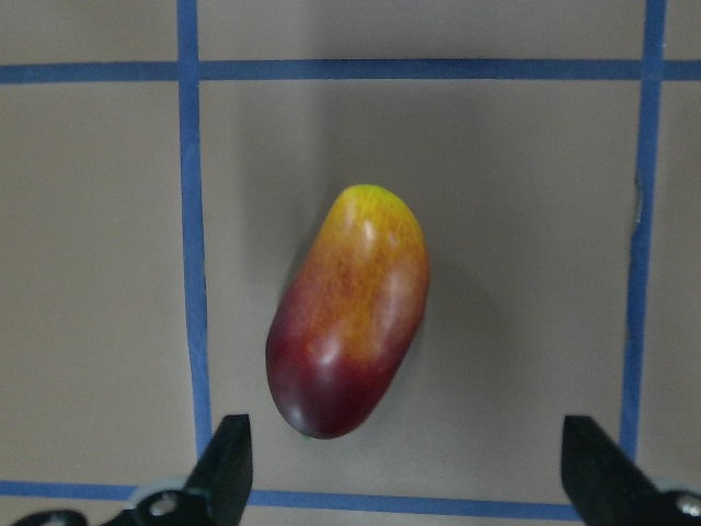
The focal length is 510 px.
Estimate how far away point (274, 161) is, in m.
0.274
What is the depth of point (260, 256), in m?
0.281
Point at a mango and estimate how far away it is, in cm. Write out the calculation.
Position in the image: (347, 311)
Opposite edges: (292, 426), (406, 205)
Size in pixels = sqrt((406 - 292)^2 + (426 - 205)^2) = 249 px
Actual size ≈ 12.0 cm
Depth = focal length * actual size / size in pixels = 510 * 12.0 / 249 = 24.6 cm
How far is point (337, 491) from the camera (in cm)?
29.4
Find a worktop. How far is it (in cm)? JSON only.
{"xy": [525, 274], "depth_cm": 27.4}
